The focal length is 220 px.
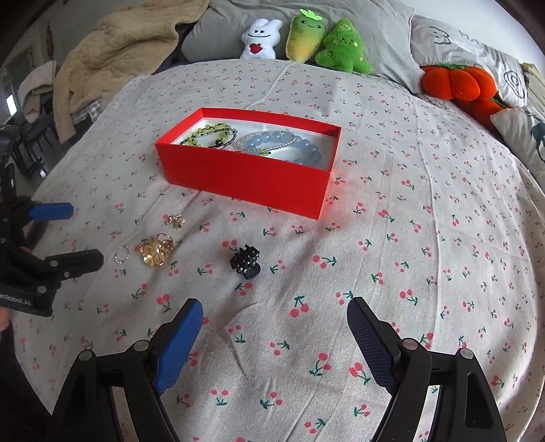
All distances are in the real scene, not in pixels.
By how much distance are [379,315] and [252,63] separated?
56.0 centimetres

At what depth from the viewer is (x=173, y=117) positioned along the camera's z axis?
0.34m

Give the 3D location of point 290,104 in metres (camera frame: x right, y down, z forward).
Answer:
(0.031, -0.210, 0.352)

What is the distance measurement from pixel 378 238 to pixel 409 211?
6.3 cm

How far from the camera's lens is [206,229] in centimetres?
19.3

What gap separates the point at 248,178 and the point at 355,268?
0.392ft

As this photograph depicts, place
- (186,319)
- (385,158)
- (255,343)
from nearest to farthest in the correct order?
(186,319) < (255,343) < (385,158)

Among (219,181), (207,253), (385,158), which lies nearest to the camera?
(207,253)

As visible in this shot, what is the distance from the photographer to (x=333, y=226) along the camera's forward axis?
0.19 metres

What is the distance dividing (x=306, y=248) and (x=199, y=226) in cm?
9.9

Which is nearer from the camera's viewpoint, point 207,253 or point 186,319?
point 186,319

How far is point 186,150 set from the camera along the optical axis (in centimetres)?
19.1

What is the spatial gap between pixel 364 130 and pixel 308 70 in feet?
0.75

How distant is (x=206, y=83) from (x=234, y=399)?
0.56 metres

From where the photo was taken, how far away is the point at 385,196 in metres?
0.22

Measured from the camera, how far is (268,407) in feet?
0.31

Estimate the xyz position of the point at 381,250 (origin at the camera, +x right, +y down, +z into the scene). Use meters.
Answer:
(0.096, 0.025, 0.176)

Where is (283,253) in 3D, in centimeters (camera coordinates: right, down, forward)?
(0.9, 2.7, 17.8)

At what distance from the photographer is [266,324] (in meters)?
0.14

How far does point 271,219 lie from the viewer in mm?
198

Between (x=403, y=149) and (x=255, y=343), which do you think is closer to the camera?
(x=255, y=343)

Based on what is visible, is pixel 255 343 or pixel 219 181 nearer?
pixel 255 343

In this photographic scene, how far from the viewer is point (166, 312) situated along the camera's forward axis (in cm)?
14.3
